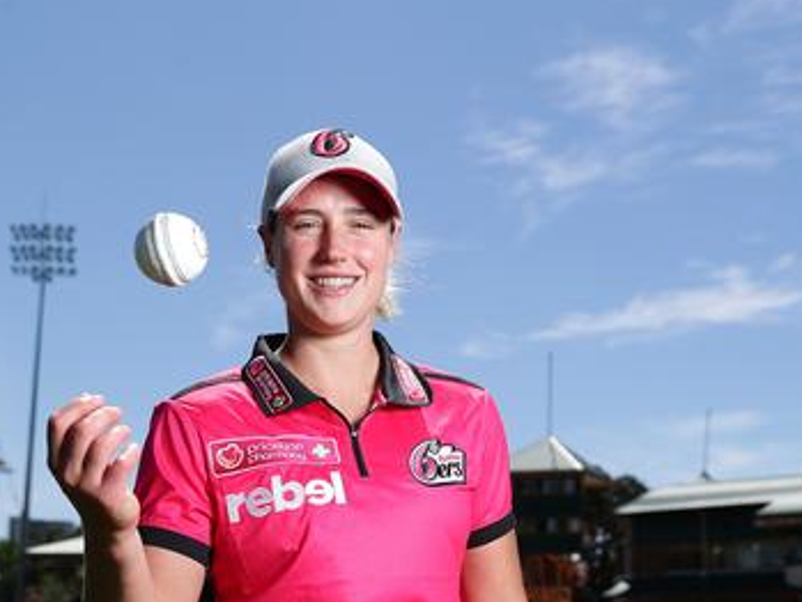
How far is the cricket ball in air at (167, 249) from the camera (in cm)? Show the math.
Endpoints: (171, 210), (171, 288)
Real size ≈ 14.6 cm
Apparent size = 288 - 210 = 78 px
Focal length ≈ 1550 px
Depth = focal length × real size / apparent size = 1550 × 14.6 / 78 = 290.1 cm
